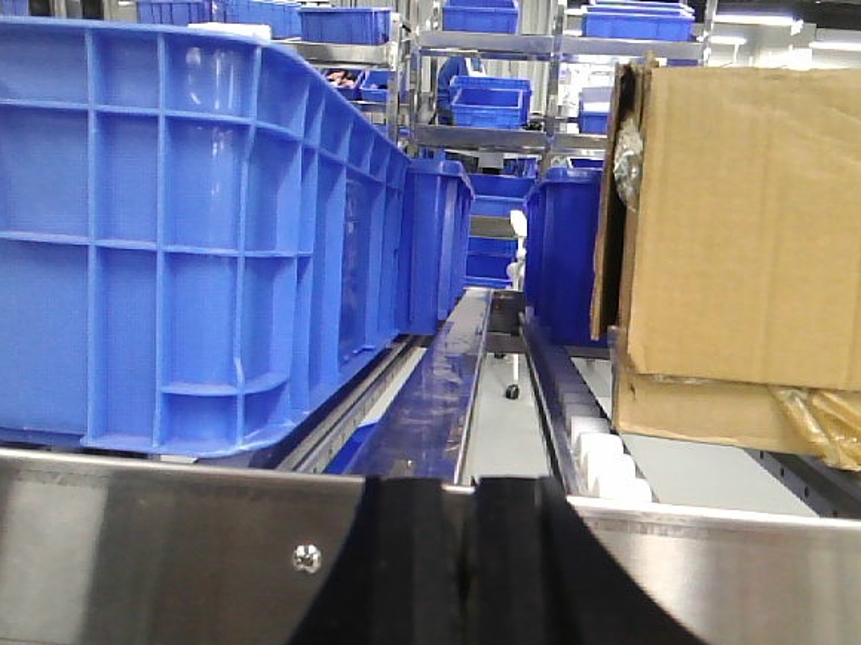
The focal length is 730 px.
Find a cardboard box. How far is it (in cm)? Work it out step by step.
Pixel: (778, 239)
Endpoints: (761, 448), (766, 70)
Size in the image = √((766 − 761)² + (448 − 70)²) = 378 px
Real size ≈ 19.2 cm
Depth = focal length × real size ÷ size in the image = 730 × 19.2 ÷ 378 = 37.1 cm
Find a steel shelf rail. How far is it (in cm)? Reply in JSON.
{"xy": [164, 556], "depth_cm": 23.2}
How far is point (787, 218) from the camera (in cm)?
36.6
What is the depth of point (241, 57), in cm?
27.1
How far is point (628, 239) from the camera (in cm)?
39.3
